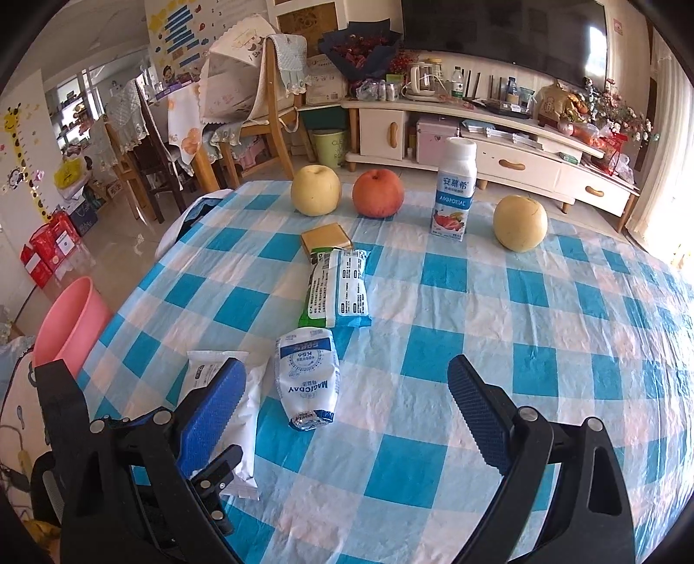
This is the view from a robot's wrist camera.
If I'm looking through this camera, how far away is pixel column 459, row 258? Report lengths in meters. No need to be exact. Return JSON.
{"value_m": 0.32}
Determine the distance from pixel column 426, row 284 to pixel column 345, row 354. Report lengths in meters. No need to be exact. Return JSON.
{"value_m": 0.12}
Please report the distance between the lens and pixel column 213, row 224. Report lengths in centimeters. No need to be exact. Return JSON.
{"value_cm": 44}
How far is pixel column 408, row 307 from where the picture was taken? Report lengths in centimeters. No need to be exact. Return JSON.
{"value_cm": 28}
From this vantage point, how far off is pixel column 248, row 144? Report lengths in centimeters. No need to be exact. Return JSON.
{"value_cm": 157}
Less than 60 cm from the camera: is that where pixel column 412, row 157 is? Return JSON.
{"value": false}
